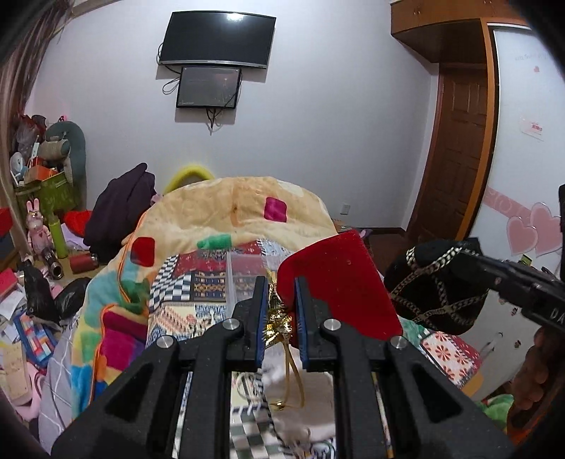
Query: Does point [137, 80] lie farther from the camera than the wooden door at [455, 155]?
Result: nope
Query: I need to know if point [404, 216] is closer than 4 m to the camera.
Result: yep
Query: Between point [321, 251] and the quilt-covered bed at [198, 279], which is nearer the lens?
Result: point [321, 251]
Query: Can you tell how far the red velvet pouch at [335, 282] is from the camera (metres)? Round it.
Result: about 0.12 m
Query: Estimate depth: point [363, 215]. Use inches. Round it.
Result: about 77 in
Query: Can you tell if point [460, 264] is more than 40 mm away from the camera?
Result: yep
